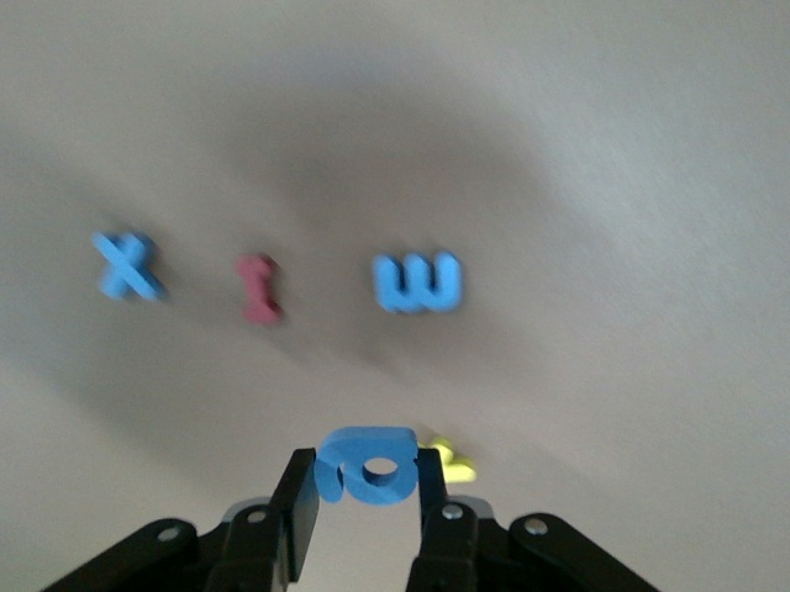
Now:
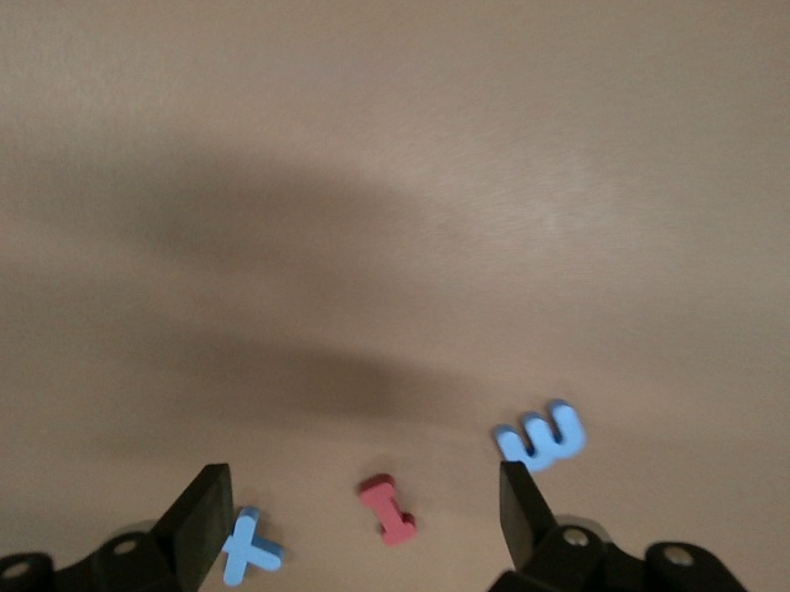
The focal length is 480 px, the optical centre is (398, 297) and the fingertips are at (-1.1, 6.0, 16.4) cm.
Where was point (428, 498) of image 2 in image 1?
[299, 298]
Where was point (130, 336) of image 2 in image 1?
out of view
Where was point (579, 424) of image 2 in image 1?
[458, 283]
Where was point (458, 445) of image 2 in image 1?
[339, 257]
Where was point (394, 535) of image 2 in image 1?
[252, 313]
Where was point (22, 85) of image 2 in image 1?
out of view
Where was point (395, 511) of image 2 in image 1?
[264, 293]
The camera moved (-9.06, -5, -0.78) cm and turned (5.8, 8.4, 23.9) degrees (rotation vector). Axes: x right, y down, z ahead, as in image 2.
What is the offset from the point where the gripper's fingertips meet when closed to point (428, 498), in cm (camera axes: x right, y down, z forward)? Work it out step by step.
Same point in image 1: (299, 298)
Lens distortion: small
Corrected for the turn = (299, 298) rotated by (-5.8, -8.4, -23.9) degrees = (243, 404)
Disparity in x = 243 - 428 = -185 px
Pixels from centre = 243 - 398 = -155 px
Depth = (focal length * move right - pixels from centre * move ahead) / disparity = (480 * (-9.06) - (-155) * (-0.78)) / (-185) = (-4348.8 - 120.9) / (-185) = -4469.7 / (-185) = 24.2 cm
Right of the camera = (x - centre x) * depth / focal length = (428 - 398) * 24.2 / 480 = 1.5 cm
Down from the camera = (y - centre y) * depth / focal length = (498 - 297) * 24.2 / 480 = 10.1 cm
Offset = (right, down, depth) - fingertips = (1.5, 10.1, 24.2) - (-1.1, 6.0, 16.4) = (2.6, 4.1, 7.8) cm
Between the fingers? no
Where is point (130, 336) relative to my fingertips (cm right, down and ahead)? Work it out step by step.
Same point in image 1: out of view, so can't triangulate
Estimated depth: about 21.4 cm
Right of the camera: about -12.1 cm
Down from the camera: about 1.7 cm
Offset = (right, down, depth) - fingertips = (-12.1, 1.7, 21.4) - (-1.1, 6.0, 16.4) = (-11.0, -4.3, 5.0) cm
Between the fingers? no
